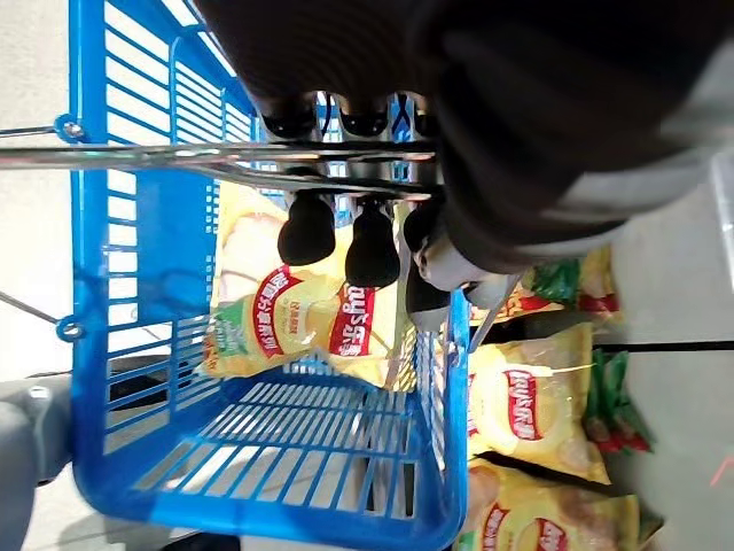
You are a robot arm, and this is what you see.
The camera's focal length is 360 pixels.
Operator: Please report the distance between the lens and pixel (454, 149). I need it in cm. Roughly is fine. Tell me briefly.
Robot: The range from the camera to pixel (454, 149) is 6 cm.
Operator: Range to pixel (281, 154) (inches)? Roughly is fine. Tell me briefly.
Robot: Looking through the camera, pixel (281, 154) is about 4 in away.
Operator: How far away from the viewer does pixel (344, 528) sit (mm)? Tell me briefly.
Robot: Pixel (344, 528) is at a depth of 205 mm.
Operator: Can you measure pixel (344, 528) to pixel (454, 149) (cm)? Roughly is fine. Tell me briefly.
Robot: The 3D distance between pixel (344, 528) and pixel (454, 149) comes to 21 cm.
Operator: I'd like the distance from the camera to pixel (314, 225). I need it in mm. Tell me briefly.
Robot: In camera coordinates, pixel (314, 225) has a depth of 129 mm.
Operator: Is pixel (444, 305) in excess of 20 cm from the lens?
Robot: nope
